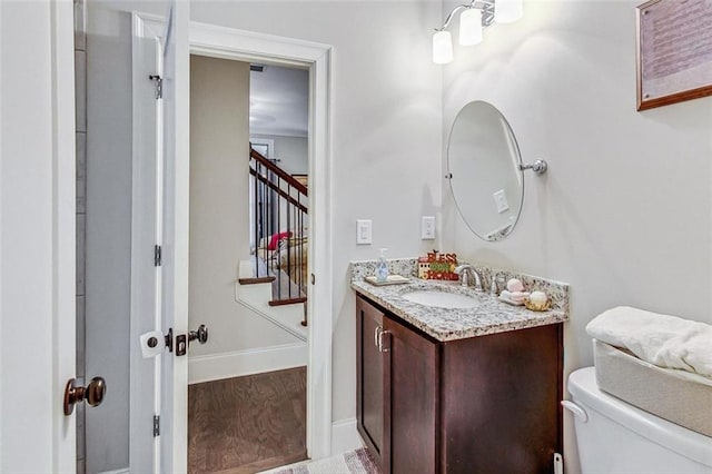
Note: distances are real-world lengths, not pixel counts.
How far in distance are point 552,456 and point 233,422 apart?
5.68 feet

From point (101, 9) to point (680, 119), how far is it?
2144 mm

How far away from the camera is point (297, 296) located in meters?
3.15

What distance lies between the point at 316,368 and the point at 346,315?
31cm

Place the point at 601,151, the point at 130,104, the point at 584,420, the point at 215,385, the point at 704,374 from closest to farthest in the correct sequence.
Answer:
the point at 704,374 < the point at 584,420 < the point at 601,151 < the point at 130,104 < the point at 215,385

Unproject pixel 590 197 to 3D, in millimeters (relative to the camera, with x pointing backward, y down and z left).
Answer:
(-1251, -138, -818)

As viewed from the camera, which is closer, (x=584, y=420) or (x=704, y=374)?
(x=704, y=374)

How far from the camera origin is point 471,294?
167 cm

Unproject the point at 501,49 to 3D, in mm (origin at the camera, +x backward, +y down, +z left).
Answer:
(-1618, -847, -656)

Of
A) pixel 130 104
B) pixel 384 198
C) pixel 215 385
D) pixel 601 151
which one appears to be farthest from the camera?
pixel 215 385

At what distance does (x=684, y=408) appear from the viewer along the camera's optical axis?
792 mm

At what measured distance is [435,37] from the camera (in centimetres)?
178

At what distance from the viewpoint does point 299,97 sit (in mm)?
4453

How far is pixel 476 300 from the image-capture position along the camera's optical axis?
1.57m

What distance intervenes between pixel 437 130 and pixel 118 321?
186cm

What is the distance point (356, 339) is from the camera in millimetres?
1908

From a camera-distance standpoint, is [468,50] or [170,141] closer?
[170,141]

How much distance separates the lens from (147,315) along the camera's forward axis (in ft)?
4.97

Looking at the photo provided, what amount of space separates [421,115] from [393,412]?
1.52 metres

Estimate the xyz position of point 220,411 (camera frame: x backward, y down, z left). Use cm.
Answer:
(-228, 111, 86)

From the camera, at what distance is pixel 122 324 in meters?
1.57

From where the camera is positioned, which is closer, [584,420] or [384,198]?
[584,420]

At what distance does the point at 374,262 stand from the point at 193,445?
1.40 meters
